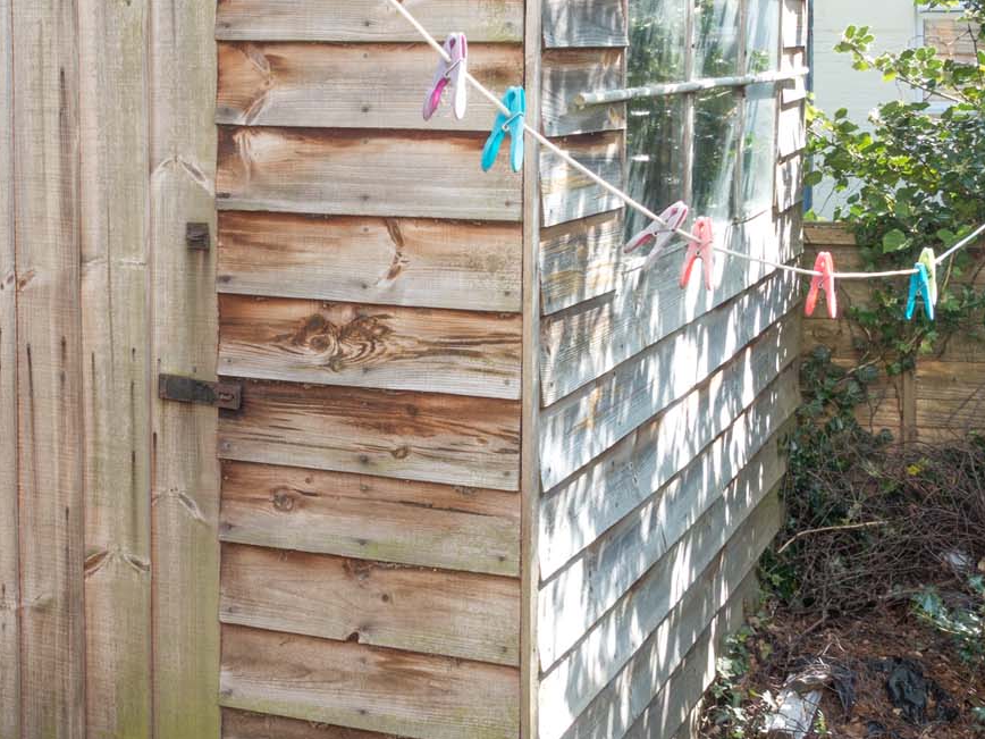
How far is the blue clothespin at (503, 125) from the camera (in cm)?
368.2
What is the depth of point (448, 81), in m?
3.756
